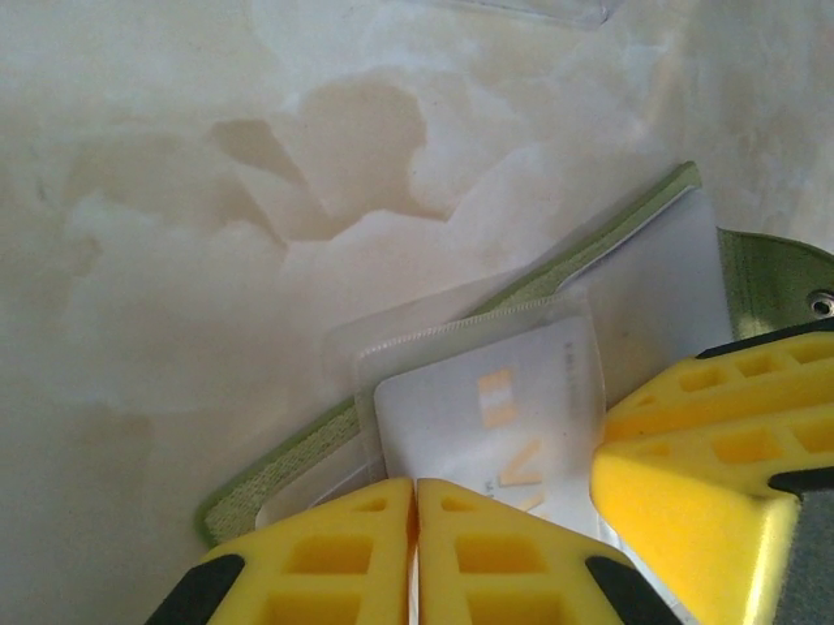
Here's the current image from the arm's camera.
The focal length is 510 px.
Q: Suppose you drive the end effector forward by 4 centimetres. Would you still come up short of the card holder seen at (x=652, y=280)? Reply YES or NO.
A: YES
